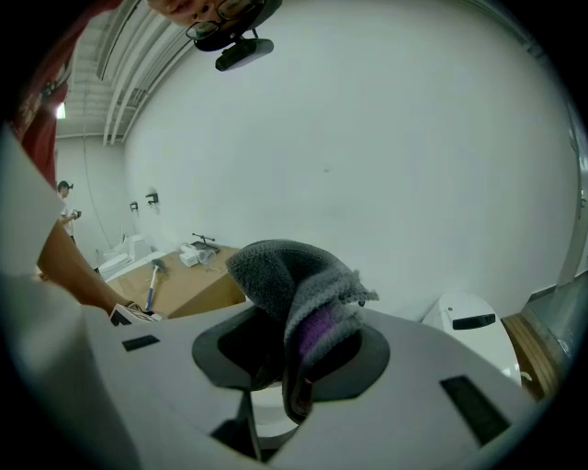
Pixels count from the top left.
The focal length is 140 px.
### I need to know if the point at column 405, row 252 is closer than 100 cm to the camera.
Yes.

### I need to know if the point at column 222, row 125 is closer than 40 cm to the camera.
No.

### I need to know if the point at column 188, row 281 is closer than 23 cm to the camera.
No.

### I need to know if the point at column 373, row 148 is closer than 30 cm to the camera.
No.

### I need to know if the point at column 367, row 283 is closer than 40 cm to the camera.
No.

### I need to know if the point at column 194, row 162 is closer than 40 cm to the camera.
No.

